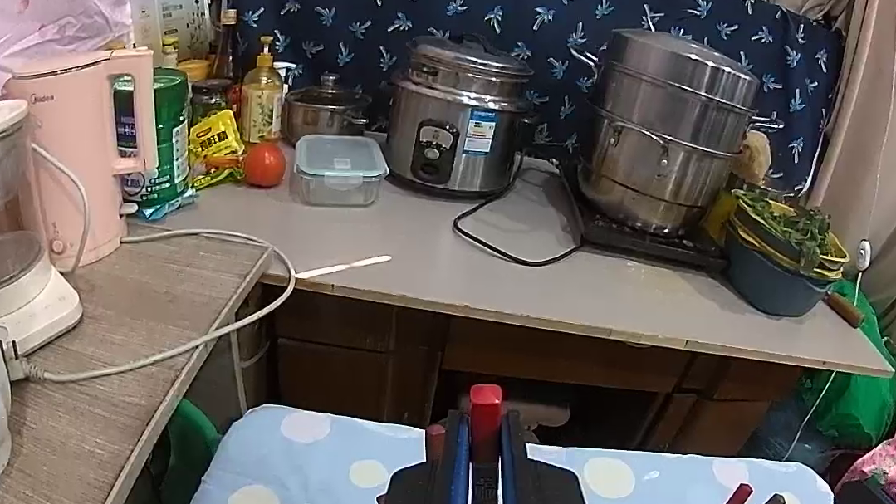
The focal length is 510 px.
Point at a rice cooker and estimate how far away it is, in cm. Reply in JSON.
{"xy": [458, 118], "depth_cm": 80.1}
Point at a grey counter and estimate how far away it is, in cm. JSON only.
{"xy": [483, 267], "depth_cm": 71.7}
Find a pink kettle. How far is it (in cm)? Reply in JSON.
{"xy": [85, 143], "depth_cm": 42.5}
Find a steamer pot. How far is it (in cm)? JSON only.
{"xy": [666, 126], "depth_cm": 73.4}
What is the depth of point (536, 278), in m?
0.72
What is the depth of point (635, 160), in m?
0.77
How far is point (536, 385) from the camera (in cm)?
122.4
